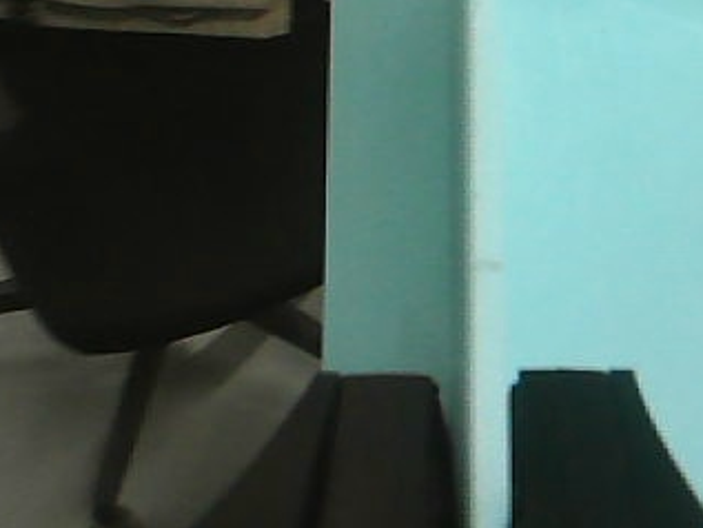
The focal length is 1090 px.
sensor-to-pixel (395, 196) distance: 6 inches
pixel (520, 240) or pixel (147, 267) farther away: pixel (147, 267)
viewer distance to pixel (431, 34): 6 inches
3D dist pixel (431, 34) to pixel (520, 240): 4 inches
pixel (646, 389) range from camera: 9 inches
